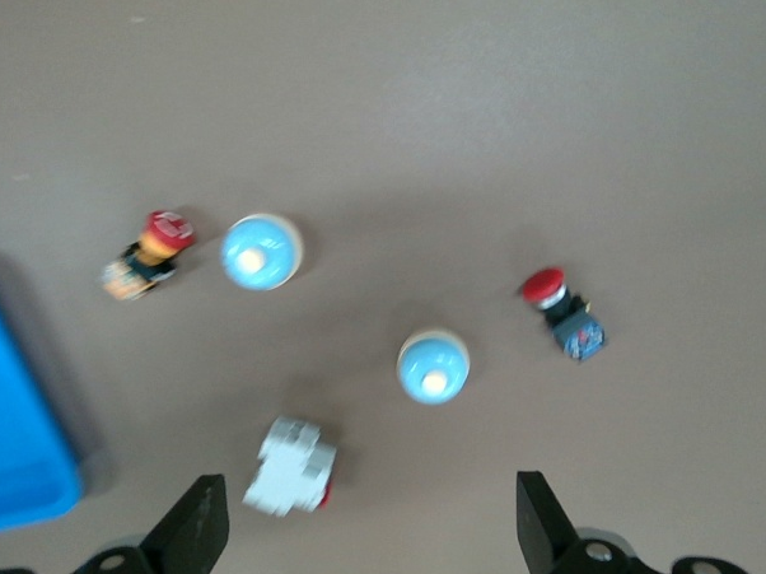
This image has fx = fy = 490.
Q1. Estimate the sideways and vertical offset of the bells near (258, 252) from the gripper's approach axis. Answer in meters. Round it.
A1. left by 0.10 m, up by 0.07 m

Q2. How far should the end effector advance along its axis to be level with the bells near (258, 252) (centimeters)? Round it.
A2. 24 cm

